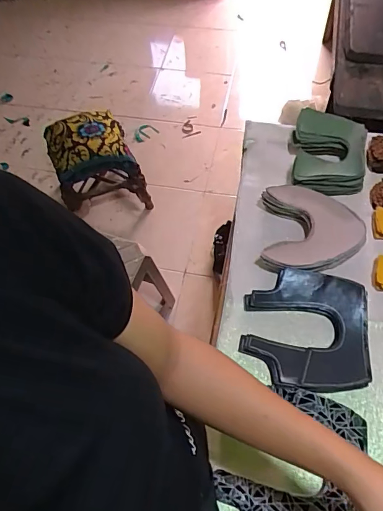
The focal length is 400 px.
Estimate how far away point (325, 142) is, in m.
0.752
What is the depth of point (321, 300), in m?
0.603
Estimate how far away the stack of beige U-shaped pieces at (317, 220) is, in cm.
70.1
